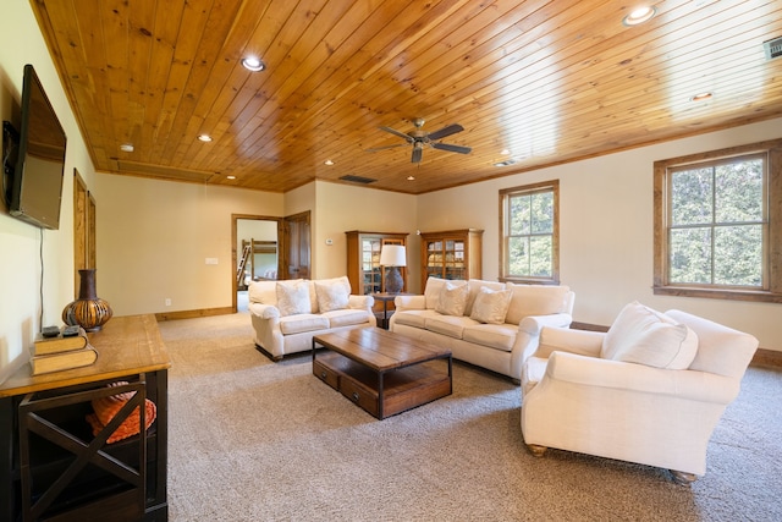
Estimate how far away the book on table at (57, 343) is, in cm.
140.4
